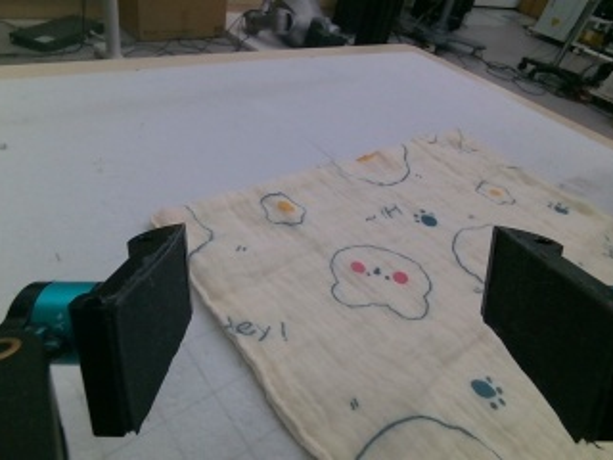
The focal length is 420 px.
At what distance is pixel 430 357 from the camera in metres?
0.188

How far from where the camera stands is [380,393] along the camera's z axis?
169 mm

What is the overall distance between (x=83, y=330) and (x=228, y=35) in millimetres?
2590

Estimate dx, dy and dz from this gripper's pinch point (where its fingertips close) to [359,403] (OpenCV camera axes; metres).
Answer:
(0.014, 0.061, 0.050)

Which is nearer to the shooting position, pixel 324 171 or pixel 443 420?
pixel 443 420

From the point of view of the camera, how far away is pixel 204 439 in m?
0.141

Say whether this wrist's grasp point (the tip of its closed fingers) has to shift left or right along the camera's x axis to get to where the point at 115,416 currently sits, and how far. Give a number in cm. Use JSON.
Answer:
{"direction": "left", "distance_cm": 3.8}

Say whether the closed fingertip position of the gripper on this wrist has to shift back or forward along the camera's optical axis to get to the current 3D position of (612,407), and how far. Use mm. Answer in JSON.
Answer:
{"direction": "back", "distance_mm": 47}

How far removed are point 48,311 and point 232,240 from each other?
0.482 ft

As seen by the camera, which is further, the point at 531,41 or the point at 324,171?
the point at 531,41

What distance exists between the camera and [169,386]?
0.500 ft

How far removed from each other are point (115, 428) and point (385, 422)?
0.392ft

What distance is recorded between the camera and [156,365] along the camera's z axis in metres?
0.078

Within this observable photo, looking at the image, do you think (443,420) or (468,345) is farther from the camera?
(468,345)

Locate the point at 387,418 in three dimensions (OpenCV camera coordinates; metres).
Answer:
(0.032, 0.073, 0.161)

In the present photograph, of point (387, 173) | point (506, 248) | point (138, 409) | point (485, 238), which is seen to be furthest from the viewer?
point (387, 173)

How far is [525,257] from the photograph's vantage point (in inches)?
3.47

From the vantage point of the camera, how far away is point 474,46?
122.90 inches

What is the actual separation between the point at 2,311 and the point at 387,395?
0.515 ft

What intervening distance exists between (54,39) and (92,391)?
221.3 centimetres

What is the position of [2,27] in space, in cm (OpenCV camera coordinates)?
(-140.6, -93.6, 187.8)

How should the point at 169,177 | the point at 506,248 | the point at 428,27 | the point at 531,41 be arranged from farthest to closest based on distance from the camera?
the point at 531,41
the point at 428,27
the point at 169,177
the point at 506,248

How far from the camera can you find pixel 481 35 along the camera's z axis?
3.675 meters

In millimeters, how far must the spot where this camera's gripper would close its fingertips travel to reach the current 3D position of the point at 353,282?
104

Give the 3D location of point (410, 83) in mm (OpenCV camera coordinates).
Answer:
(118, -166, 474)

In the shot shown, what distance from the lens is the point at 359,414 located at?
0.524 feet

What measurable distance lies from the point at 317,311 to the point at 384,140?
199mm
